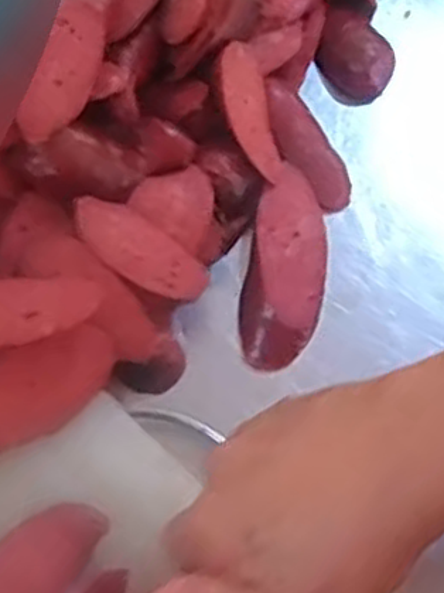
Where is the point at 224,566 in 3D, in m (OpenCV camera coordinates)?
(0.000, 0.090, 0.322)

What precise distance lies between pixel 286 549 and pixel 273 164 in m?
0.216

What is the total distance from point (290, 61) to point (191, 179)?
0.349 feet

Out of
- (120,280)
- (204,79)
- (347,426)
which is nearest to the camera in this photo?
(347,426)

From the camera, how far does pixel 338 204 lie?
480mm

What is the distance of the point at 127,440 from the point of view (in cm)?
40.8

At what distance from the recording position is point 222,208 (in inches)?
17.83

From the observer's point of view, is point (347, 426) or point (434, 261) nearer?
point (347, 426)

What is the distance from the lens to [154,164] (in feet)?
1.447

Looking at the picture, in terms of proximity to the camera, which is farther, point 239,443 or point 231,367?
point 231,367

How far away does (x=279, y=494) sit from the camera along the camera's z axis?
312 millimetres

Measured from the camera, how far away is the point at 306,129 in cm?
47.9

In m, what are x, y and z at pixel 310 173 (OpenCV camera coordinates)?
(0.047, -0.067, 0.479)

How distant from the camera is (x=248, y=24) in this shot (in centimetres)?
46.2

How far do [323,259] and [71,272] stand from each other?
13.2cm

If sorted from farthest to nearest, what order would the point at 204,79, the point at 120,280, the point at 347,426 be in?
the point at 204,79, the point at 120,280, the point at 347,426

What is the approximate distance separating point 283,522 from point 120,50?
243 millimetres

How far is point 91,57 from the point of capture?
0.407m

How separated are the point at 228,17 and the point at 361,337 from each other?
0.577ft

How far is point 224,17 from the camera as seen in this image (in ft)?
1.471

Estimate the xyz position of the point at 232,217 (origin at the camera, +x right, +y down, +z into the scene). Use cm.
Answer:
(0.5, -4.1, 45.5)

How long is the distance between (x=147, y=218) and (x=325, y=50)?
0.172m
